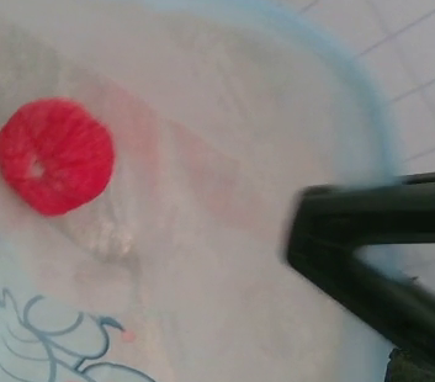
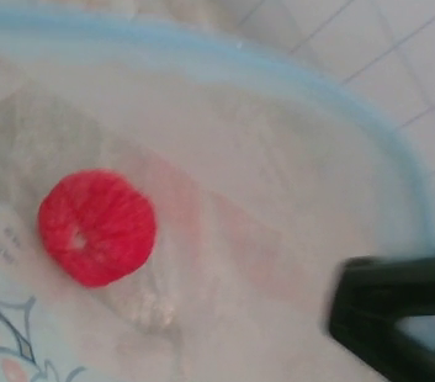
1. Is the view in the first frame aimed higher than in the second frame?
no
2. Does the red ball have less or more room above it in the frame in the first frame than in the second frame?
less
